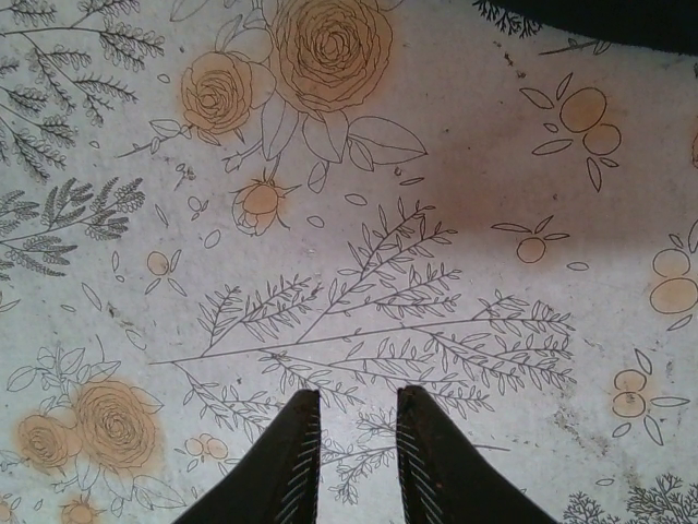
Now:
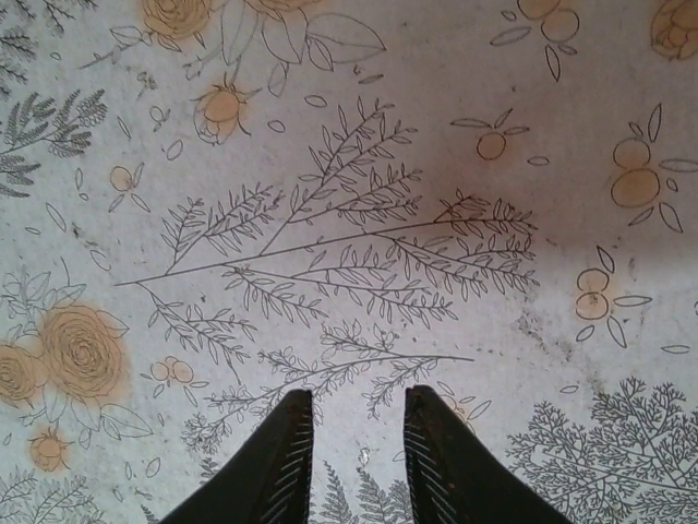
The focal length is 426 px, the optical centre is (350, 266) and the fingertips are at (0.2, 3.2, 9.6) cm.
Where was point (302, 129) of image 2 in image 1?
[341, 225]
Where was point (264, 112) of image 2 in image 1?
[303, 208]
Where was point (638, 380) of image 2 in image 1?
[675, 477]
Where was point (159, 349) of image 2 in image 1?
[194, 426]
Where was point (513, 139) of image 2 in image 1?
[553, 244]
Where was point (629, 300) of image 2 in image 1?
[666, 401]
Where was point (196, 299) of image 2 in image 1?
[232, 381]
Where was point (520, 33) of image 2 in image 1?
[562, 144]
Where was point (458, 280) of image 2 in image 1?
[495, 374]
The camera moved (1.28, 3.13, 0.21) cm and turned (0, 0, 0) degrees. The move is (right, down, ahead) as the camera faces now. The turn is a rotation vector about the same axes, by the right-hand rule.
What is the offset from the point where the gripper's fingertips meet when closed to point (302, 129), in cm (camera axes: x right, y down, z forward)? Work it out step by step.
Same point in image 1: (341, 225)
Lens distortion: small
Corrected for the turn = (341, 225) rotated by (0, 0, 0) degrees = (341, 225)
Disparity in y = 225 − 129 = 96 px
Pixels from centre = 225 − 266 = -41 px
Depth = (focal length × move down − pixels from centre × move ahead) ÷ disparity = (426 × 3.13 − (-41) × 0.21) ÷ 96 = (1333.38 − (-8.61)) ÷ 96 = 1341.99 ÷ 96 = 14.0 cm
Right of the camera = (x − centre x) × depth ÷ focal length = (302 − 350) × 14.0 ÷ 426 = -1.6 cm
Down from the camera = (y − centre y) × depth ÷ focal length = (129 − 266) × 14.0 ÷ 426 = -4.5 cm
Offset = (right, down, depth) − fingertips = (-1.6, -4.5, 14.0) − (0.2, 3.2, 9.6) = (-1.8, -7.7, 4.4) cm
Is that point where the fingertips would close? no
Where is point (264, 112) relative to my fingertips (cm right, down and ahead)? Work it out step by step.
Same point in image 1: (303, 208)
Lens distortion: small
Corrected for the turn = (303, 208) rotated by (0, 0, 0) degrees = (303, 208)
Disparity in y = 208 − 112 = 96 px
Pixels from centre = 208 − 266 = -58 px
Depth = (focal length × move down − pixels from centre × move ahead) ÷ disparity = (426 × 3.13 − (-58) × 0.21) ÷ 96 = (1333.38 − (-12.18)) ÷ 96 = 1345.56 ÷ 96 = 14.0 cm
Right of the camera = (x − centre x) × depth ÷ focal length = (264 − 350) × 14.0 ÷ 426 = -2.8 cm
Down from the camera = (y − centre y) × depth ÷ focal length = (112 − 266) × 14.0 ÷ 426 = -5.1 cm
Offset = (right, down, depth) − fingertips = (-2.8, -5.1, 14.0) − (0.2, 3.2, 9.6) = (-3.0, -8.3, 4.4) cm
Is that point where the fingertips would close? no
